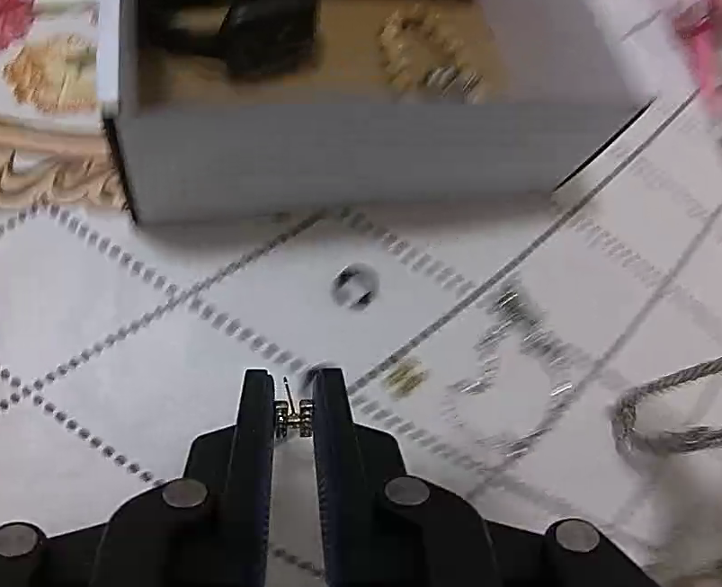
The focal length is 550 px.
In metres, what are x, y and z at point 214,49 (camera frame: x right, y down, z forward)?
(-0.054, -0.092, 0.189)

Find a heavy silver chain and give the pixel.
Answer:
[684, 408]

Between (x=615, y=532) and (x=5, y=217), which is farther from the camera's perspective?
(x=615, y=532)

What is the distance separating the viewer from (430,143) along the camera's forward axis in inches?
6.53

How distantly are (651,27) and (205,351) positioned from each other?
342 mm

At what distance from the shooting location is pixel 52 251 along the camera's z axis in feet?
0.556

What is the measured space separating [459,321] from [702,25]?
30.55 inches

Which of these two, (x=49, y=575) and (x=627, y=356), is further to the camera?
(x=627, y=356)

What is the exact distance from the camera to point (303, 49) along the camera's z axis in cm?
20.5

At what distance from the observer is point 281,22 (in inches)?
7.35

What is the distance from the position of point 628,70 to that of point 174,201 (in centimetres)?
16.6

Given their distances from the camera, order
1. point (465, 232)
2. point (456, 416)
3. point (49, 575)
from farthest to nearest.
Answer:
point (465, 232) > point (456, 416) > point (49, 575)

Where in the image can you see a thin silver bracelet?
[518, 359]

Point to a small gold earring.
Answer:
[290,414]

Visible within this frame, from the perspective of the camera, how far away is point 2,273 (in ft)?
0.531

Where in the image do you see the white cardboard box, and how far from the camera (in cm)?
(356,161), 16.7 cm

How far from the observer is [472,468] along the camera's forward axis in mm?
187

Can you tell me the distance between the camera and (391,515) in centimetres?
7.8

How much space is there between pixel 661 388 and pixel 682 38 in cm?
73.2

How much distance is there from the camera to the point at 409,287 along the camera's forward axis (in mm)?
201

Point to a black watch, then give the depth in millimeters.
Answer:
[235,26], 178 millimeters

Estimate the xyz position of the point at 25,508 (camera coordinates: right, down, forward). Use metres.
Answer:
(-0.104, 0.072, 0.143)

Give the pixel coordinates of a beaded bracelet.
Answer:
[423,48]
